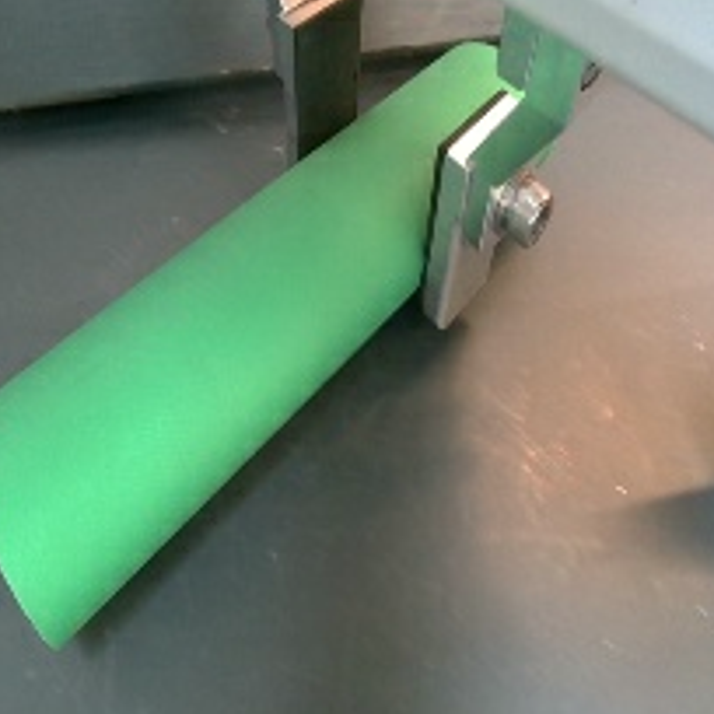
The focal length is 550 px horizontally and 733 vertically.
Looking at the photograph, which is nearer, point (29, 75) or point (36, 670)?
point (36, 670)

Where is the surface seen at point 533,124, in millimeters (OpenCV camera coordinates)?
(40, -39, 122)

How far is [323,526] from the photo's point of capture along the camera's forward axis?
0.122 m

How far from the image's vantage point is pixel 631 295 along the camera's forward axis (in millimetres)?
156

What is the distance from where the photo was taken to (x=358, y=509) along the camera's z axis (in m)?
0.124

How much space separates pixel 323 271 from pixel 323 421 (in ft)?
0.091

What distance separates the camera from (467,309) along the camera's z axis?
153 mm

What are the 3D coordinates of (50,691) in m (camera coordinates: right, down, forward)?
(-0.059, 0.048, 0.105)

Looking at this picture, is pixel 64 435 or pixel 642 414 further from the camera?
pixel 642 414

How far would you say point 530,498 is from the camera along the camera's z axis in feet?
0.412

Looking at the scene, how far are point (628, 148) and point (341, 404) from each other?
0.416 feet

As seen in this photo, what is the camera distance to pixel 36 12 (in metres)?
0.182

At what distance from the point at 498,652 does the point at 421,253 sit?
74 mm

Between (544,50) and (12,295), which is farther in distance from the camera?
(12,295)

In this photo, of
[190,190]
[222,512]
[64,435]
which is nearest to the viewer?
[64,435]

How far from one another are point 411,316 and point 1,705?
0.112m

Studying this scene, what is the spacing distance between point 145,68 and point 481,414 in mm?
145

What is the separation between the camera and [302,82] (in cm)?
14.8

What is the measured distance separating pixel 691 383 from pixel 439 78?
0.310 ft

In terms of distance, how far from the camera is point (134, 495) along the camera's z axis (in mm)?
106

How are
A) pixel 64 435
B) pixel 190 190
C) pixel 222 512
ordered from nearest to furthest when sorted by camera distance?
pixel 64 435 → pixel 222 512 → pixel 190 190

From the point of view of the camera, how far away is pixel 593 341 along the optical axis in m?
0.148

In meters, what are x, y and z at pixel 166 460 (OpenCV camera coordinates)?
(-0.038, 0.015, 0.109)
